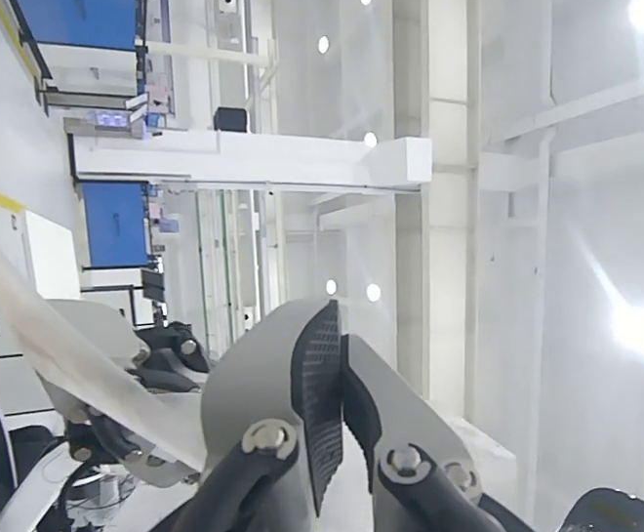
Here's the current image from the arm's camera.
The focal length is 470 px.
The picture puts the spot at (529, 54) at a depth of 17ft.
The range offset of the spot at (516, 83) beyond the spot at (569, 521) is 16ft.
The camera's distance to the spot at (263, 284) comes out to 26ft.
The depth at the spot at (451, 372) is 19ft.
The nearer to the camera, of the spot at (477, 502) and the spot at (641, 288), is the spot at (477, 502).
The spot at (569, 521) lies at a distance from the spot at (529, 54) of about 18ft.
